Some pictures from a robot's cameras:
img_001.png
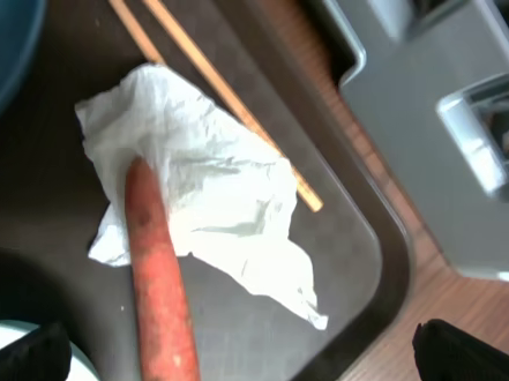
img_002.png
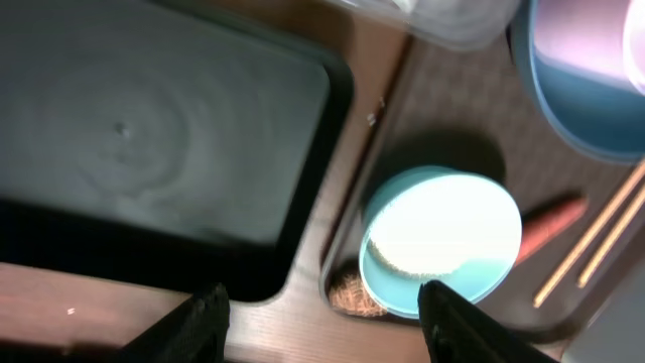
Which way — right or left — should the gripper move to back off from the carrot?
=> left
